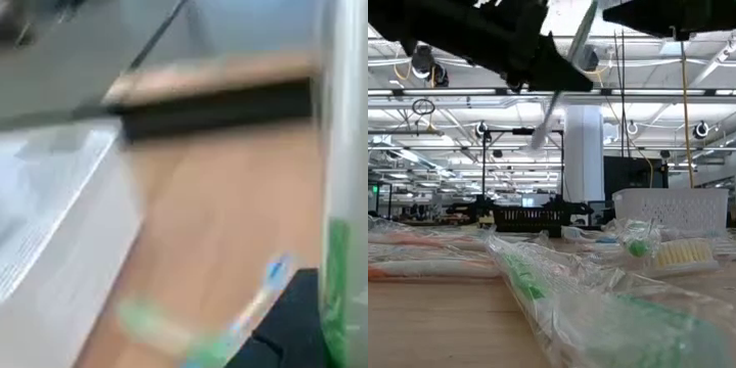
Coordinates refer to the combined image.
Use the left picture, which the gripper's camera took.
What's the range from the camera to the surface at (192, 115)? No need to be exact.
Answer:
57 cm
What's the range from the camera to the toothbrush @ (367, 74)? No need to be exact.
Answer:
6 cm
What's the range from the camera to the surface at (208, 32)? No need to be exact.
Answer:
304 cm
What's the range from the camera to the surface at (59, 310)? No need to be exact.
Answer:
35 cm
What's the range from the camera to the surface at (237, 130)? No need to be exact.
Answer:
55 cm
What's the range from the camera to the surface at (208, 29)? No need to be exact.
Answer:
306 cm
